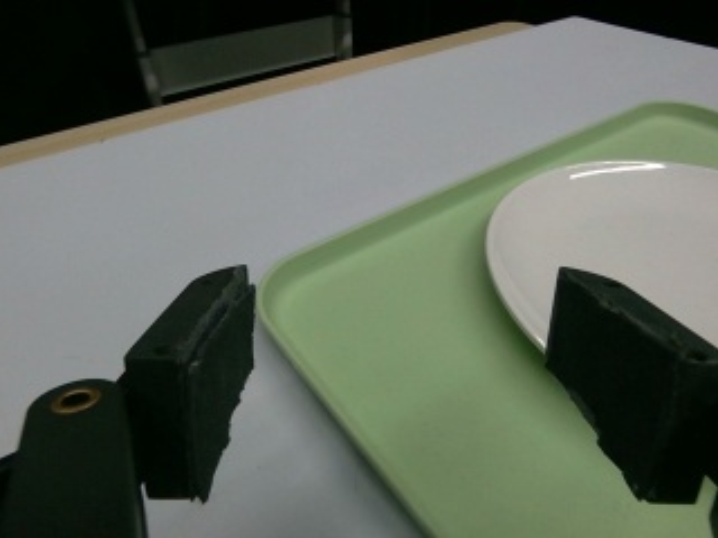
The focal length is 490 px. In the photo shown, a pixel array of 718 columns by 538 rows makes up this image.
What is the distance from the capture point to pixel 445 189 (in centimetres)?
29.2

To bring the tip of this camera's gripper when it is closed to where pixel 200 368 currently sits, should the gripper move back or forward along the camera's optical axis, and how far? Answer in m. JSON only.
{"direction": "back", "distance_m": 0.042}

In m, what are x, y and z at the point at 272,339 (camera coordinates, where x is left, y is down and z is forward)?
(0.040, 0.033, 0.227)

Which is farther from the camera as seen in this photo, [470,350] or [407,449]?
[470,350]

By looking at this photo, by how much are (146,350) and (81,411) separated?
0.01m

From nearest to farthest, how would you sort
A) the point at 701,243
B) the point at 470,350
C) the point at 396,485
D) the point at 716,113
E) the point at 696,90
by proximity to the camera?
the point at 396,485
the point at 470,350
the point at 701,243
the point at 716,113
the point at 696,90

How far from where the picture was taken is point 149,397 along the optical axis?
0.07 m

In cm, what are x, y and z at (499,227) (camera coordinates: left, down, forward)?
(-7.5, -2.2, 26.0)

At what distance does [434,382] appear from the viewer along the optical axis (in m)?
0.20

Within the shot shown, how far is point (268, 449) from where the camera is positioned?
0.19 metres

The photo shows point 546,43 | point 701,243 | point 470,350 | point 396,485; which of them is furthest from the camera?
point 546,43

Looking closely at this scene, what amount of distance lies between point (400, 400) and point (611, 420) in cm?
12.1

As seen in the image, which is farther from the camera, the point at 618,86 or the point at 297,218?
the point at 618,86

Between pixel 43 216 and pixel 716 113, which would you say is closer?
pixel 43 216

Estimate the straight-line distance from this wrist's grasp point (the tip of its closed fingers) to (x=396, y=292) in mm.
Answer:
131

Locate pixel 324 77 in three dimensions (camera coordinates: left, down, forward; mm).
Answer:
(39, -214, 544)

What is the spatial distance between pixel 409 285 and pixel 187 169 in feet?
0.65

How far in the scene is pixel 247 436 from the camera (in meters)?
0.19

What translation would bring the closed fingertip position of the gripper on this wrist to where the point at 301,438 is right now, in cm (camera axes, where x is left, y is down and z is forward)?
(3.2, 5.9, 7.8)

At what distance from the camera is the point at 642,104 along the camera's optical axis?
38.3 centimetres

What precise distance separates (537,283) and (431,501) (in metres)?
0.13

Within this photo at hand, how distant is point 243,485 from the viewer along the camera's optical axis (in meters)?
0.18

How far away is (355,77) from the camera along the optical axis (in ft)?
1.55

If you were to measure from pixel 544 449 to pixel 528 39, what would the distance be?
0.52 meters

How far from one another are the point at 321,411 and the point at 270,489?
36 millimetres

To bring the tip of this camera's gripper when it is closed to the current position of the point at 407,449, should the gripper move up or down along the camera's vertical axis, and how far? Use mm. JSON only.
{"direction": "down", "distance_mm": 60}

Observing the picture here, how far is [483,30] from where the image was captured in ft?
2.19
